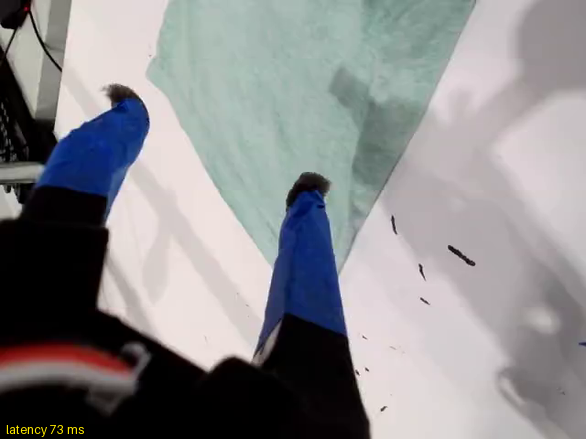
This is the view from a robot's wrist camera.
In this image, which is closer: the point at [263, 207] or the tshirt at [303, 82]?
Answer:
The tshirt at [303, 82]
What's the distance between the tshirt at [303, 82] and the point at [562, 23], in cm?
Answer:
14.0 centimetres
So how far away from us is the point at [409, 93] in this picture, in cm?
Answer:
22.7 centimetres
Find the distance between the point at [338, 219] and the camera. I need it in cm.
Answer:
27.6 centimetres
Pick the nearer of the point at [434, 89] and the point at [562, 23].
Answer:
The point at [562, 23]
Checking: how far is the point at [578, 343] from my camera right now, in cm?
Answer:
19.3 centimetres
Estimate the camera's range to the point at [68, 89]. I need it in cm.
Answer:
60.6 centimetres
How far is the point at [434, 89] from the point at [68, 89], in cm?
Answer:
54.5 centimetres
